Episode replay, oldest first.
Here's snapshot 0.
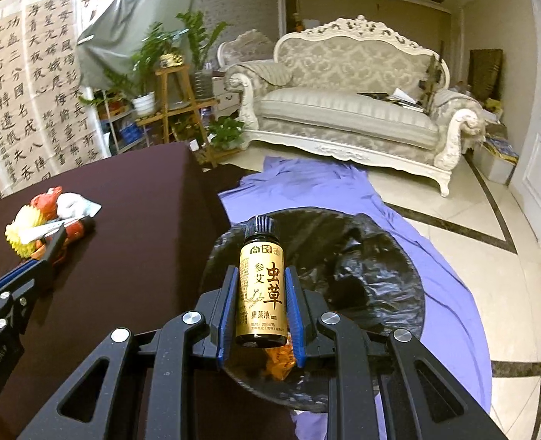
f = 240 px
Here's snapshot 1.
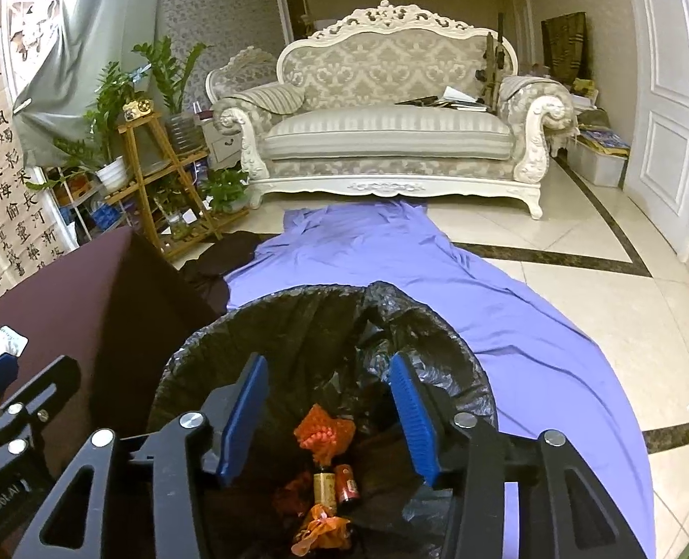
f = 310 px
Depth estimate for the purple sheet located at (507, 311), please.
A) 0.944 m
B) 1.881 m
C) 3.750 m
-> A
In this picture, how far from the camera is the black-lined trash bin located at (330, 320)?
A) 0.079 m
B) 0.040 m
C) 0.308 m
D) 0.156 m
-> C
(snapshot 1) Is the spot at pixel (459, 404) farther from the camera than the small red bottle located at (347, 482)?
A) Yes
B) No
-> B
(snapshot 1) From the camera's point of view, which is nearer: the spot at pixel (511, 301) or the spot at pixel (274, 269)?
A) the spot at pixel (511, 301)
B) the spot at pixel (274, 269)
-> A
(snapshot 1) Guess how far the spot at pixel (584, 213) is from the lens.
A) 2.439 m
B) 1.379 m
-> B
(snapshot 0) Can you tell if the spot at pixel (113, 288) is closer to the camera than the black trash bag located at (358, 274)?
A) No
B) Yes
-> B
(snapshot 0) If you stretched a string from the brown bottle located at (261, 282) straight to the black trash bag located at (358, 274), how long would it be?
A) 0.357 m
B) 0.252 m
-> B
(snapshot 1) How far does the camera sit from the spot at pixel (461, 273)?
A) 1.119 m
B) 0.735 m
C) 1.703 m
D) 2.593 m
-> A
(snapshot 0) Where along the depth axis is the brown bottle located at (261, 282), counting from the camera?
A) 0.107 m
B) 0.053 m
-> A
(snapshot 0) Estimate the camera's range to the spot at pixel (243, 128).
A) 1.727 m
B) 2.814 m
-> A
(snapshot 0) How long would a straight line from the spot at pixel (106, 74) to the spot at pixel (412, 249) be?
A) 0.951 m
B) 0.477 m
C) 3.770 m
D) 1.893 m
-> D
